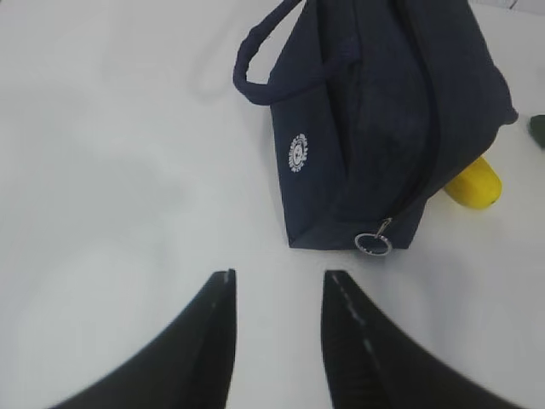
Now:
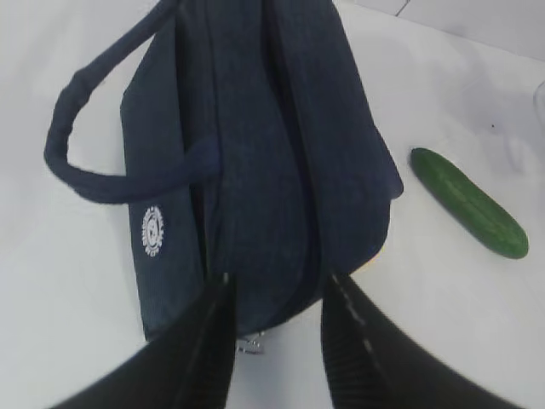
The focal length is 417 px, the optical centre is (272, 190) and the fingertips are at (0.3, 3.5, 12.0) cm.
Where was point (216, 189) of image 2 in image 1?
[358, 71]
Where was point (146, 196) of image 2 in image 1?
[303, 90]
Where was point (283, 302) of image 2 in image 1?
[409, 172]
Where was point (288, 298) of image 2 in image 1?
[413, 165]
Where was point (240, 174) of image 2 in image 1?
[375, 62]
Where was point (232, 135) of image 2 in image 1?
[368, 38]
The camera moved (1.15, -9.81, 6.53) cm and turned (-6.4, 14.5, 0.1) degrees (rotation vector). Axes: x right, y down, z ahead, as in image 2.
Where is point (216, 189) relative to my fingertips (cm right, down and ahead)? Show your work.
Same point in image 1: (358, 71)
Lens distortion: small
With the camera's turn undone = (358, 71) rotated by (6.4, -14.5, -0.1) degrees = (252, 21)
Shift in y = 21 − 189 = -168 px
Pixels from centre = 21 − 190 = -169 px
Depth = (focal length × move down − pixels from centre × move ahead) ÷ shift = (417 × (-9.81) − (-169) × 6.53) ÷ (-168) = (-4090.77 − (-1103.57)) ÷ (-168) = -2987.2 ÷ (-168) = 17.8 cm
Right of the camera = (x − centre x) × depth ÷ focal length = (216 − 272) × 17.8 ÷ 417 = -2.4 cm
Down from the camera = (y − centre y) × depth ÷ focal length = (189 − 190) × 17.8 ÷ 417 = 0.0 cm
From the fingertips = (right, down, depth) − fingertips = (-2.4, 0.0, 17.8) − (0.3, 3.5, 12.0) = (-2.7, -3.5, 5.8) cm
Between the fingers? no
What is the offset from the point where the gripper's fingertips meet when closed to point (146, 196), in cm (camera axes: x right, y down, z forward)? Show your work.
Same point in image 1: (303, 90)
Lens distortion: small
With the camera's turn undone = (303, 90) rotated by (6.4, -14.5, -0.1) degrees = (195, 37)
Shift in y = 37 − 196 = -159 px
Pixels from centre = 37 − 190 = -153 px
Depth = (focal length × move down − pixels from centre × move ahead) ÷ shift = (417 × (-9.81) − (-153) × 6.53) ÷ (-159) = (-4090.77 − (-999.09)) ÷ (-159) = -3091.68 ÷ (-159) = 19.4 cm
Right of the camera = (x − centre x) × depth ÷ focal length = (146 − 272) × 19.4 ÷ 417 = -5.9 cm
Down from the camera = (y − centre y) × depth ÷ focal length = (196 − 190) × 19.4 ÷ 417 = 0.3 cm
From the fingertips = (right, down, depth) − fingertips = (-5.9, 0.3, 19.4) − (0.3, 3.5, 12.0) = (-6.2, -3.2, 7.4) cm
Between the fingers? no
